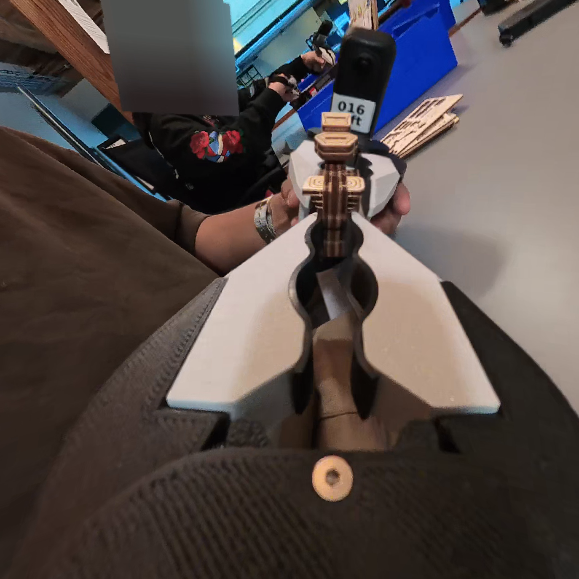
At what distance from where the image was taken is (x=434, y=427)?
2.38 inches

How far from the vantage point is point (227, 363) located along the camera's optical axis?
7.7cm

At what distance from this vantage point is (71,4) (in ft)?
5.306

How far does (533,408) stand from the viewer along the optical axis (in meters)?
0.061

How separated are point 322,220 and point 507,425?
88mm

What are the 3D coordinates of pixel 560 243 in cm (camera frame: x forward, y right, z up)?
(18.3, 16.6, 2.9)

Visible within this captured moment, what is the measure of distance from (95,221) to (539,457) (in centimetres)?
36.0

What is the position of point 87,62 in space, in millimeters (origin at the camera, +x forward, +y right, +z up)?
(1653, -957, 1119)

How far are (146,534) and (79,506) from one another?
15 mm

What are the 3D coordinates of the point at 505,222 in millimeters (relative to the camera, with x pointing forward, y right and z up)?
(225, 160, 51)

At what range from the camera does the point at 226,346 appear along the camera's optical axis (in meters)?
0.080

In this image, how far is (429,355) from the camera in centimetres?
7.2

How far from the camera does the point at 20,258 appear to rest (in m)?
0.262

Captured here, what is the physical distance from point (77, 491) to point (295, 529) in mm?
35

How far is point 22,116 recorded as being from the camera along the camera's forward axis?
4.318 meters

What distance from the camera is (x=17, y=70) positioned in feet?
14.466
